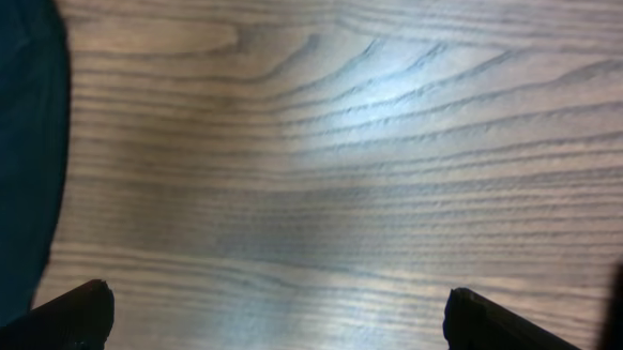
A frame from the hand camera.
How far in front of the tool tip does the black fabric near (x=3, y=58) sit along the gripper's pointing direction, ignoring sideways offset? 10.7 centimeters
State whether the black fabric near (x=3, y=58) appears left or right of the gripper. left
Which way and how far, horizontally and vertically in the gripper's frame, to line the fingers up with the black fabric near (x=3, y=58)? left: 13.6 centimeters, up: 5.0 centimeters
